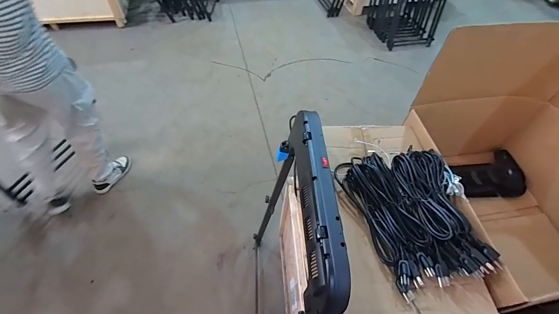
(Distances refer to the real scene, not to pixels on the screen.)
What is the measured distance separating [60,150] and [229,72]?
4.479ft

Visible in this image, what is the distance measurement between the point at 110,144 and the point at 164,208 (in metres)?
0.624

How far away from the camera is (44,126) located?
1299 millimetres

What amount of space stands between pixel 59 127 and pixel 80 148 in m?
0.225

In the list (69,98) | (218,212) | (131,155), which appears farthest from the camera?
(131,155)

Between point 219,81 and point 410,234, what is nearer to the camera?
point 410,234

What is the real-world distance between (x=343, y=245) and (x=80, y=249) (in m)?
1.636

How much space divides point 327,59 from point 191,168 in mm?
1629

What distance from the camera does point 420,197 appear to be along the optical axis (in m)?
0.672

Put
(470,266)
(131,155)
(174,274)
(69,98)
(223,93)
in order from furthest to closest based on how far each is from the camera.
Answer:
(223,93), (131,155), (174,274), (69,98), (470,266)

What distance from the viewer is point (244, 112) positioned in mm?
2153

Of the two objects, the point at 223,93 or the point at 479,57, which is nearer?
the point at 479,57

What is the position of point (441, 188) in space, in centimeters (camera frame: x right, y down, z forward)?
(40.7, 7.8, 69.2)

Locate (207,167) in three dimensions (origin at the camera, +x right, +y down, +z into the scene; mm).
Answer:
(-468, 65, 1805)

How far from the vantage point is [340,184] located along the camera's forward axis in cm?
72.3

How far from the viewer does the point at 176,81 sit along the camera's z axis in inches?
92.14

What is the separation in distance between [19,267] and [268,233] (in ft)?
4.351

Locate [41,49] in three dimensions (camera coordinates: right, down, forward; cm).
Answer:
(-87.0, -39.4, 101.5)

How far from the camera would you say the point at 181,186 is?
175.0 cm

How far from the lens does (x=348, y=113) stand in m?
2.152

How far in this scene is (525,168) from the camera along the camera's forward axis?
1.050 m

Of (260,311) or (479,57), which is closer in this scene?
(479,57)

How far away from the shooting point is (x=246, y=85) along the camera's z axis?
2.342 meters
